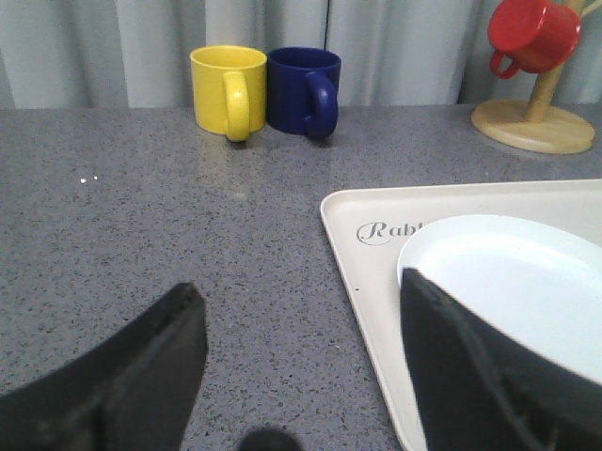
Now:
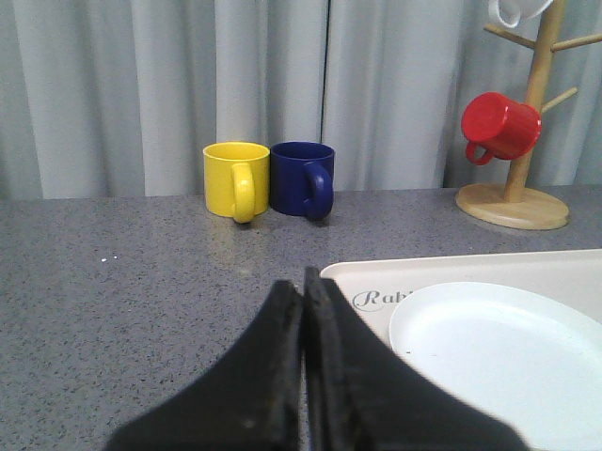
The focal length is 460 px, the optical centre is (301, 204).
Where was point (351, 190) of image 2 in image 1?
[356, 105]
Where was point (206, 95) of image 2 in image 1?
out of view
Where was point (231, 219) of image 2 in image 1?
[224, 137]
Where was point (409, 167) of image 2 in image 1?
[423, 80]
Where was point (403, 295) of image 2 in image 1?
[411, 227]
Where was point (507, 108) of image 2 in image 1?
[545, 10]
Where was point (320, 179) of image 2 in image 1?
[323, 93]
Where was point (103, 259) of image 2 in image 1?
[83, 180]
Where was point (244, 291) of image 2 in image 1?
[237, 220]
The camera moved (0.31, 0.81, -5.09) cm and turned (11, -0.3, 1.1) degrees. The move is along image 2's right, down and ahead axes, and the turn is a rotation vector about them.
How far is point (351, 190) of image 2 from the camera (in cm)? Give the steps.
Same point in image 1: (356, 105)
Lens distortion: small
With the camera's turn undone = (356, 105) rotated by (-11, 0.3, -1.1) degrees = (356, 194)
Parallax in x = 356 - 351 = 5 px, too small to triangulate
Depth by eye ≈ 72.6 cm
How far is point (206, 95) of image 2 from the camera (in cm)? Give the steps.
Same point in image 1: out of view, so can't triangulate
Depth by eye ≈ 66.0 cm
